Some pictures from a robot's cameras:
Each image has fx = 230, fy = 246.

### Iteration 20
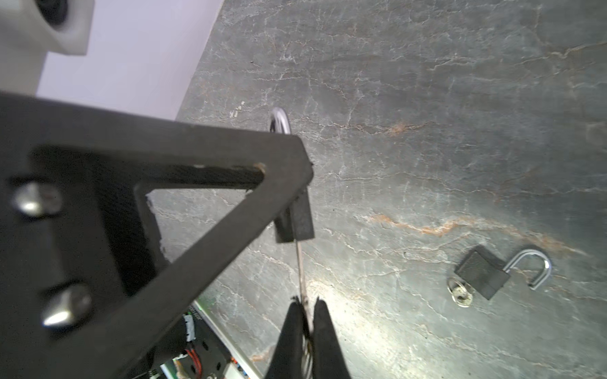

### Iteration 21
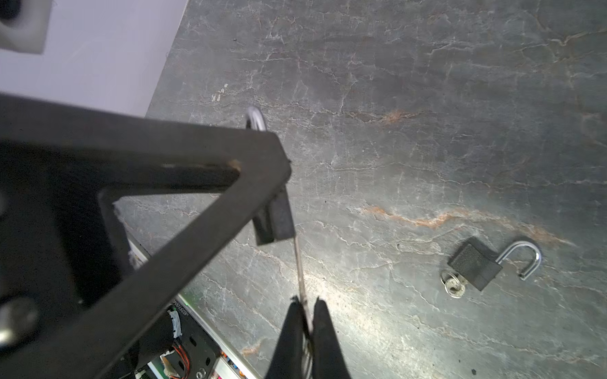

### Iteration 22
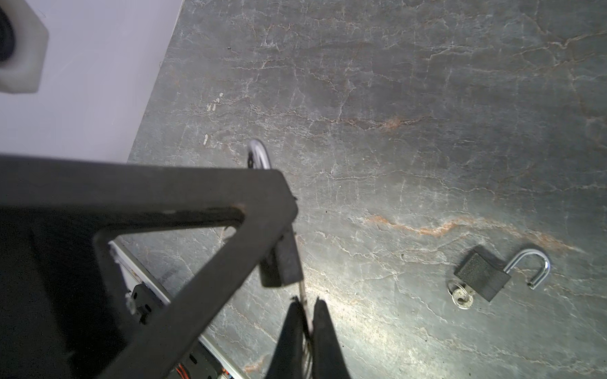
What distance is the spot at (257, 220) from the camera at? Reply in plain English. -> The photo places the spot at (257, 220) at a depth of 65 mm.
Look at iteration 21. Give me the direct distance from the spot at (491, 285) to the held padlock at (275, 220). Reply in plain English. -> The straight-line distance between the spot at (491, 285) and the held padlock at (275, 220) is 241 mm.
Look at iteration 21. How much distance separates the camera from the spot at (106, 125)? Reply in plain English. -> The z-distance from the camera to the spot at (106, 125) is 54 mm.
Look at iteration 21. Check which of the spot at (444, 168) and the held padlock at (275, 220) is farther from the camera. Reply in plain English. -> Depth comparison of the spot at (444, 168) and the held padlock at (275, 220): the farther is the spot at (444, 168).
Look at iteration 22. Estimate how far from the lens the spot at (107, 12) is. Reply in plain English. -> The distance from the camera to the spot at (107, 12) is 362 mm.
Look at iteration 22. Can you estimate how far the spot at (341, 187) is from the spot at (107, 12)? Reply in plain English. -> The distance from the spot at (107, 12) to the spot at (341, 187) is 453 mm.
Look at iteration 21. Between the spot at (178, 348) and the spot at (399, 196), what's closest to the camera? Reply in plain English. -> Looking at the spot at (178, 348) and the spot at (399, 196), the camera sits closer to the spot at (399, 196).
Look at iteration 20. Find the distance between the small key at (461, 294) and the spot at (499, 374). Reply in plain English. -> A straight line from the small key at (461, 294) to the spot at (499, 374) would be 65 mm long.
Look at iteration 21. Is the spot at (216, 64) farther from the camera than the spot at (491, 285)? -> yes
